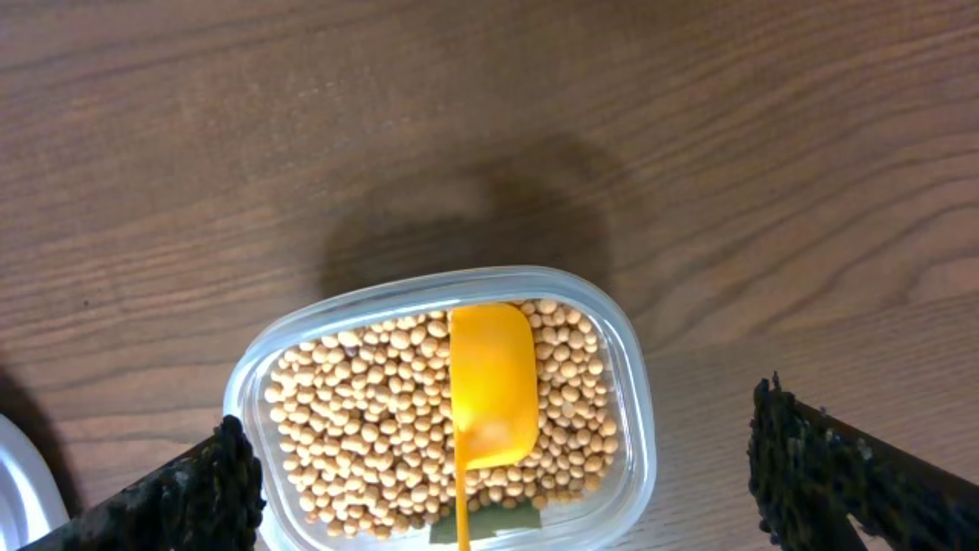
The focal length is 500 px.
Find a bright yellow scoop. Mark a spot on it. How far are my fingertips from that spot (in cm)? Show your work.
Where the fingertips would meet: at (484, 455), depth ≈ 9.5 cm
Bright yellow scoop: at (491, 349), depth ≈ 19.1 cm
Ahead = object depth - fingertip depth = 19.1 - 9.5 = 9.6 cm
Right of the fingertips ≈ 0.3 cm
Down from the fingertips ≈ -0.5 cm
Total distance = √(ahead² + right² + down²) = √(9.6² + 0.3² + (-0.5)²) = 9.6 cm
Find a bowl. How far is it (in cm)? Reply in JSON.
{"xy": [583, 525], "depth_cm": 20.2}
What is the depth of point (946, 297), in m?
0.248
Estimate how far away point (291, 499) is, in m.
0.206
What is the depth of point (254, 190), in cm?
24.5
